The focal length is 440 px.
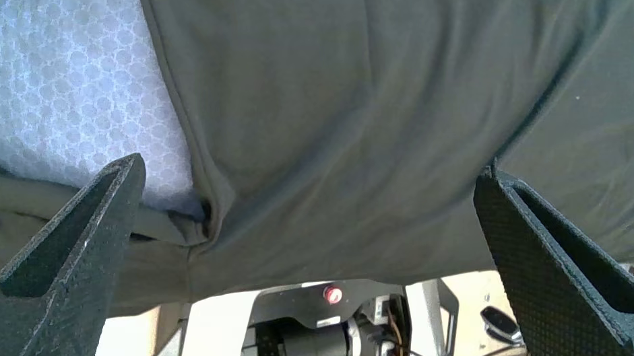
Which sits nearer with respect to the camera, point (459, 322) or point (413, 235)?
point (413, 235)

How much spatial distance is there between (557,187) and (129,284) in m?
0.306

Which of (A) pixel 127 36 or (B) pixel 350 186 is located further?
(B) pixel 350 186

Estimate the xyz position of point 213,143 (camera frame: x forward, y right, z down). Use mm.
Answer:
(209, -51, -17)

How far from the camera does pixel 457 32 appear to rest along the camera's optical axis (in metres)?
0.260

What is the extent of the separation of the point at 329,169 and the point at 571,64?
0.186 m

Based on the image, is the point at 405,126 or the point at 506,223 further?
the point at 405,126

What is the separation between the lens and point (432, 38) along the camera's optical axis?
0.831ft

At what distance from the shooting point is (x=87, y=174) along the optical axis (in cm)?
20.2

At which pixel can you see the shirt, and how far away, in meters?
(350, 107), 0.238 meters

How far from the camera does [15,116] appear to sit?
19.0 centimetres

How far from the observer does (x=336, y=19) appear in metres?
0.224

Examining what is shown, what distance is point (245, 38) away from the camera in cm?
20.4

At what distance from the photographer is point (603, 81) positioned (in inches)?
12.85

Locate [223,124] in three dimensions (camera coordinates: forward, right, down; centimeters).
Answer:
(20.9, -4.5, -2.6)

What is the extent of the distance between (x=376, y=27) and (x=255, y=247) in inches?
5.32

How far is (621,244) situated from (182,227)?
0.411 meters

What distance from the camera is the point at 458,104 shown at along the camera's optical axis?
272mm
